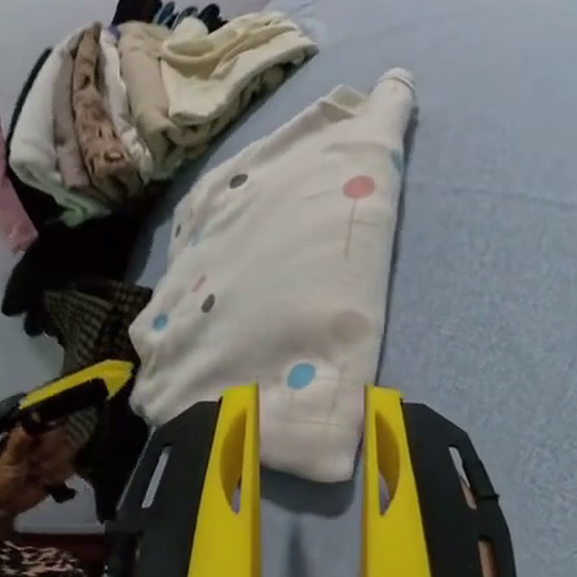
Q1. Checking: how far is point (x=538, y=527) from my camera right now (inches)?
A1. Point (x=538, y=527) sits 4.7 in from the camera.

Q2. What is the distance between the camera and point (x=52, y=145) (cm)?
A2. Point (x=52, y=145) is at a depth of 53.4 cm.

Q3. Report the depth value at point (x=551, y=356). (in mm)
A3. Point (x=551, y=356) lies at roughly 155 mm from the camera.

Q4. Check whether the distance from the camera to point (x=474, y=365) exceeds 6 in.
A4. Yes.

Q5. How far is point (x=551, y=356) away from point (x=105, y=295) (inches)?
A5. distance from point (x=551, y=356) to point (x=105, y=295) is roughly 22.5 in

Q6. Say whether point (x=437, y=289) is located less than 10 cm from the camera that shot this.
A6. No.

